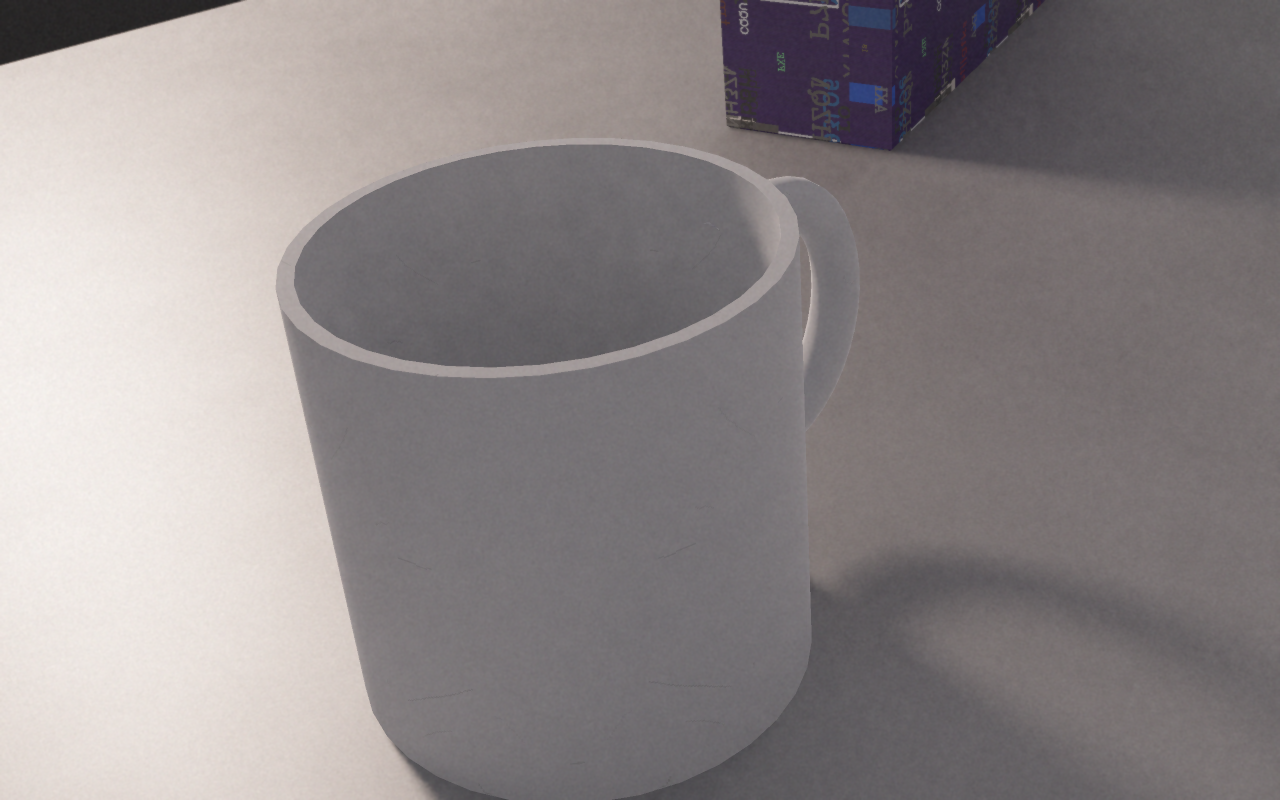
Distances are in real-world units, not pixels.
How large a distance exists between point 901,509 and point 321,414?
0.455 feet

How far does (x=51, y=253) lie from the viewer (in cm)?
48.7

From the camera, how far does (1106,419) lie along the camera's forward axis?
366 mm

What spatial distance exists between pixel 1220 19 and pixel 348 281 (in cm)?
40.1

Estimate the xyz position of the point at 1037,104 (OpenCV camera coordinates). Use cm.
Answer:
(12.9, -9.6, 52.4)

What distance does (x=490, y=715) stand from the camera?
0.271m

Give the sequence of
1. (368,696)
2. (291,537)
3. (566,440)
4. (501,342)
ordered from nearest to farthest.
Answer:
(566,440), (368,696), (501,342), (291,537)

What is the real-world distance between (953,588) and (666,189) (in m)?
0.098

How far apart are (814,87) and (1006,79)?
0.081 m

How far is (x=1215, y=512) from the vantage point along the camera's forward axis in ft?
1.096

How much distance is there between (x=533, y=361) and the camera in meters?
0.329

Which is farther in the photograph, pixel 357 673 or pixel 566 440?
pixel 357 673

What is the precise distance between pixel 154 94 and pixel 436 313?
0.331 m

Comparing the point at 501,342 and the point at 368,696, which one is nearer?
the point at 368,696

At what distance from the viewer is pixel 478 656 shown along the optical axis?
264mm

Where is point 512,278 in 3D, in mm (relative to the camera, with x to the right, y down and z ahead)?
(-25, -24, 318)

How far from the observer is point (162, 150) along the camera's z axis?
1.806ft

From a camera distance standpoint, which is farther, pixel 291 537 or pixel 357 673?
pixel 291 537

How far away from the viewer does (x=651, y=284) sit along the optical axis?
31.6 cm

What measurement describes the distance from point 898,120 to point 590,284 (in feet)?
0.692

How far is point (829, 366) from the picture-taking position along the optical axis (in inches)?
13.17

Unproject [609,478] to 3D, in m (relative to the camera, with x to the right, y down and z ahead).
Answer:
(-0.005, 0.012, 0.245)

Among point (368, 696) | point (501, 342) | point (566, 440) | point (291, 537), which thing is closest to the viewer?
point (566, 440)
